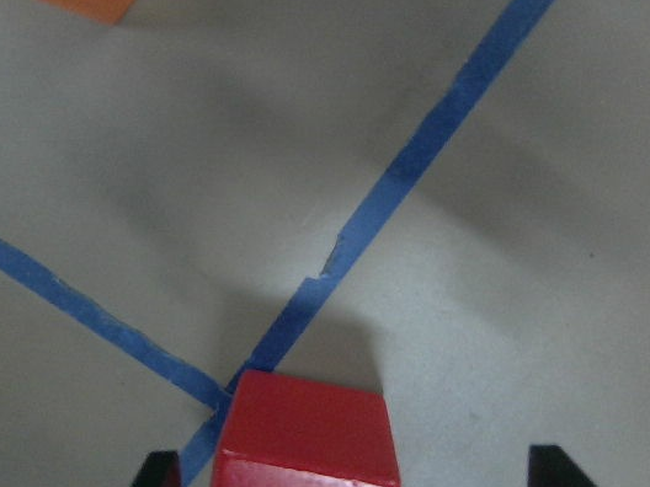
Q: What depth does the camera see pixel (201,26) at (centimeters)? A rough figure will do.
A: It's 17 cm away.
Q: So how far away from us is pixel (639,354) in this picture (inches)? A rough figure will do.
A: Maybe 7 in.
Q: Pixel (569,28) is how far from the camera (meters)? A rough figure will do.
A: 0.17 m from the camera.
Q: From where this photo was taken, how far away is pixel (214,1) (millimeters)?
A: Pixel (214,1) sits about 168 mm away.
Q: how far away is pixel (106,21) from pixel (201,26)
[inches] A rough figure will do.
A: Close to 1 in.
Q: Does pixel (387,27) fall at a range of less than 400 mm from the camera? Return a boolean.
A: true
